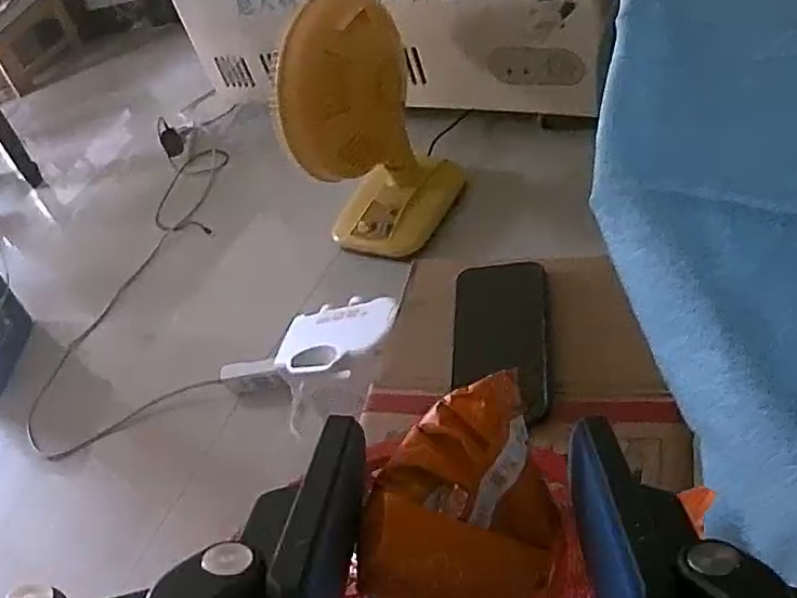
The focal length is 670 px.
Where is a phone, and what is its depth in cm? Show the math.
Location: (502, 334)
Opposite edges: (452, 343), (551, 343)
Size in pixels = 551 - 452 = 99 px
Actual size ≈ 7.6 cm
Distance = focal length × actual size / size in pixels = 670 × 7.6 / 99 = 51.4 cm
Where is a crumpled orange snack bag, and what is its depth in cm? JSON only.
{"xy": [462, 518], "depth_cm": 10.6}
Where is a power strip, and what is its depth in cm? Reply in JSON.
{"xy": [332, 350], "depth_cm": 82.0}
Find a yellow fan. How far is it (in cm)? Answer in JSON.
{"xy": [354, 128], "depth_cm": 111.0}
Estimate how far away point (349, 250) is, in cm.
126.4
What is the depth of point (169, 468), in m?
1.02
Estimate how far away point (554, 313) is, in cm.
51.5
